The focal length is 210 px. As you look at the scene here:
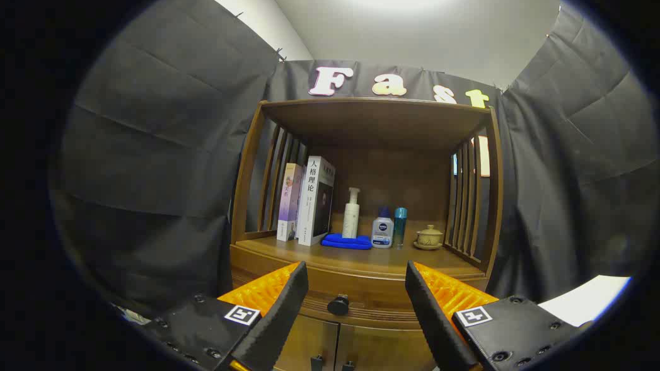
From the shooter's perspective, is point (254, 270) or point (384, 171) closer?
point (254, 270)

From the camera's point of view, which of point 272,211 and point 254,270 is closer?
point 254,270

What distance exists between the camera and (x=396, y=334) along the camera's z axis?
26.3 centimetres

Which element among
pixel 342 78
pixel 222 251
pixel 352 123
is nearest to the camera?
pixel 352 123

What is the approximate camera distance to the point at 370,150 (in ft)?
2.451

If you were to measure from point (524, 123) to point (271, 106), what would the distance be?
5.375ft

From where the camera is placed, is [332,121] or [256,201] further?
[256,201]

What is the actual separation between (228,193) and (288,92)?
37.33 inches

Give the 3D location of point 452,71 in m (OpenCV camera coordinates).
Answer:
(1.420, -1.614, 1.803)

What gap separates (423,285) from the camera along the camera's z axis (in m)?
0.102

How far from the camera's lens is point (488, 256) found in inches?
11.00

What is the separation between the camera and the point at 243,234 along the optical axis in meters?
0.452

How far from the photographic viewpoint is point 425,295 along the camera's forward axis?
92 mm

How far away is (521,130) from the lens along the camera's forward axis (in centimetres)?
95.0

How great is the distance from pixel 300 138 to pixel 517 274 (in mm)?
1321

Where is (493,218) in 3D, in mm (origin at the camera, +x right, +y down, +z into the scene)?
(298, 73, 289)

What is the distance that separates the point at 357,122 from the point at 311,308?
1.666 ft

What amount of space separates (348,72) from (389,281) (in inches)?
62.33

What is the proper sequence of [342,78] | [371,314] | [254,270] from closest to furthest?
[371,314]
[254,270]
[342,78]

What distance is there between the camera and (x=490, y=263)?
0.877ft

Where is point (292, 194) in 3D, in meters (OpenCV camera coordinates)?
(-0.102, 0.027, 0.558)

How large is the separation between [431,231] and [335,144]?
1.547ft

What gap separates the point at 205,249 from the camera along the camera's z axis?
2.579 feet
